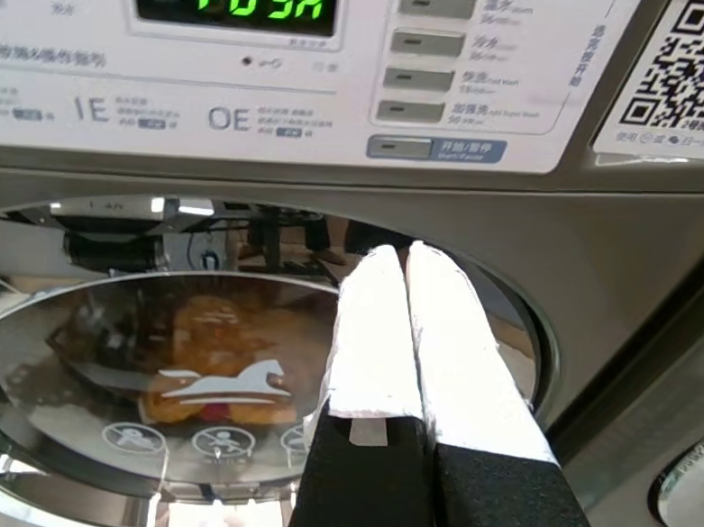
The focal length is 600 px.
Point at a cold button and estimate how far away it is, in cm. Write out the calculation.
Location: (423, 2)
Opposite edges: (401, 0), (474, 6)
Size in pixels = √((474 - 401)² + (6 - 0)²) = 73 px
Real size ≈ 2.7 cm
Distance = focal length × real size / size in pixels = 600 × 2.7 / 73 = 22.2 cm
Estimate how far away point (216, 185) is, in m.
0.280
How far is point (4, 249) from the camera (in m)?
0.312
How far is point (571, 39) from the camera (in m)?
0.235
